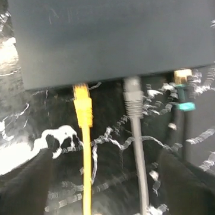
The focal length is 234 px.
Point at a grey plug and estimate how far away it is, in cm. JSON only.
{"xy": [133, 95], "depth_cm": 19.0}
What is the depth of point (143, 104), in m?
0.21
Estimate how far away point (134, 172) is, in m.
0.21
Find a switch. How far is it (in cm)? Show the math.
Pixel: (112, 26)
Edge pixels: (14, 34), (212, 14)
Span in pixels = √((212 − 14)² + (34 − 14)²) = 199 px
Real span ≈ 15.5 cm
Depth = focal length × real span / span in pixels = 234 × 15.5 / 199 = 18.2 cm
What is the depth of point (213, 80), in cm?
22.0
